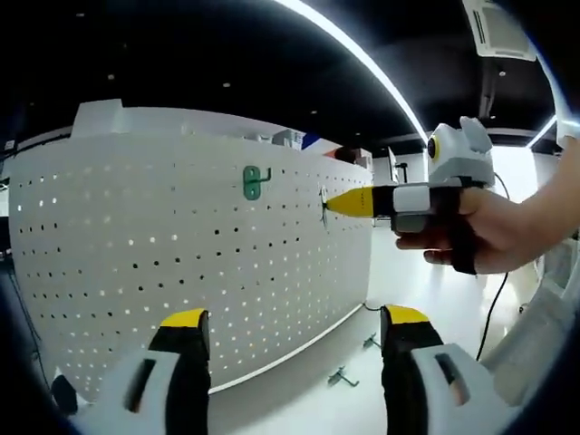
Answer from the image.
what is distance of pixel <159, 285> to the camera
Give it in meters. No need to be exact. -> 0.17 metres.
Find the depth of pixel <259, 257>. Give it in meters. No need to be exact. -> 0.25 metres.
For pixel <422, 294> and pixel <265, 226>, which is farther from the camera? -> Pixel <422, 294>.
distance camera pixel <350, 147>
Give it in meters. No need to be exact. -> 4.61 metres.
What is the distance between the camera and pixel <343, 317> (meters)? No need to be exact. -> 0.42 metres.
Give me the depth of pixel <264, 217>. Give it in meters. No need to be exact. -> 0.26 metres.
